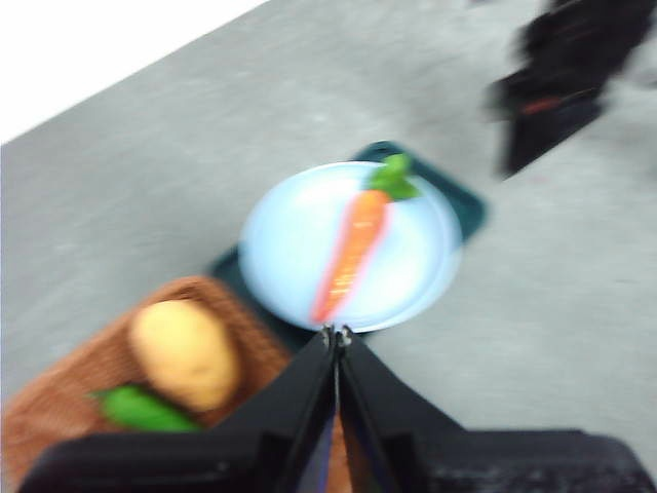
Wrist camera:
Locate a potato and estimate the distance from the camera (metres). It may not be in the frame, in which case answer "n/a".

(185, 350), 0.350 meters

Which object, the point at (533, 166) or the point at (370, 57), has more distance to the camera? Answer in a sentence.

The point at (370, 57) is more distant.

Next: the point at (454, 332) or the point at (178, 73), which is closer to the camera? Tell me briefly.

Looks like the point at (454, 332).

